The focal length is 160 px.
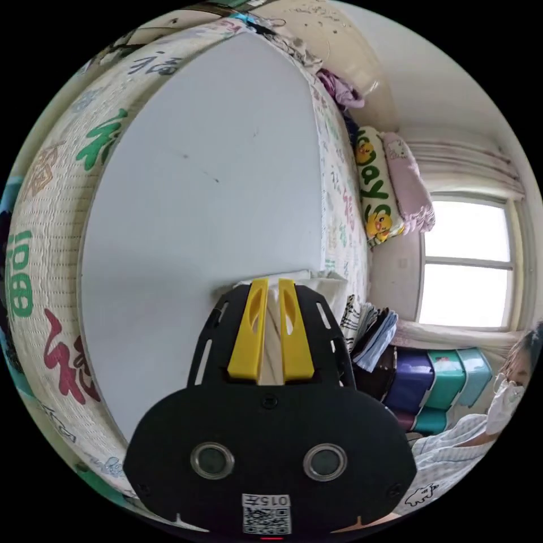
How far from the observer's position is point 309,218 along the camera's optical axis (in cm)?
35.4

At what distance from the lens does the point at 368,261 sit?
1.171m

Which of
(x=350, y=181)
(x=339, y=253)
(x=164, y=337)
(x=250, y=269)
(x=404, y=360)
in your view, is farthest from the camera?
(x=404, y=360)

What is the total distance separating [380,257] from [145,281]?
1785mm

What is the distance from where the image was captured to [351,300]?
657mm

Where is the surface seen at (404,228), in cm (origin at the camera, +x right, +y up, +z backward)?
(103.1, 38.0, -95.5)

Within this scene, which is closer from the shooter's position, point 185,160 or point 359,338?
point 185,160

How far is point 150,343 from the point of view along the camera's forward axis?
0.418ft

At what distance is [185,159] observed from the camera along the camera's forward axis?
0.467ft

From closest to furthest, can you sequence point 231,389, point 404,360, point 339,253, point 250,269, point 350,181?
point 231,389
point 250,269
point 339,253
point 350,181
point 404,360

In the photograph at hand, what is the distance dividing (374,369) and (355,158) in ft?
5.345

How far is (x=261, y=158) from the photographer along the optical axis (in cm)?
23.0

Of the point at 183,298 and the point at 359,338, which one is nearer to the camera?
the point at 183,298

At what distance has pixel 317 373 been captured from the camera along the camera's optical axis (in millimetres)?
61

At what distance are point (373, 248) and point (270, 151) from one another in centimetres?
157.5

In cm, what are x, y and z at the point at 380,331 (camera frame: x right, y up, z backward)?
(62.8, -31.4, -77.5)

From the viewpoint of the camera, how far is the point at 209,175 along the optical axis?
16.9cm

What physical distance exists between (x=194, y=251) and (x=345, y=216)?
2.148ft

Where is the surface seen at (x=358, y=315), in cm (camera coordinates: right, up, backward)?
(48.3, -21.7, -80.5)

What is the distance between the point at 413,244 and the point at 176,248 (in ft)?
6.017

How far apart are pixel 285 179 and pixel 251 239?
0.525ft

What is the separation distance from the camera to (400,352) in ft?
3.478

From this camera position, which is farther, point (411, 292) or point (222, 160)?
point (411, 292)
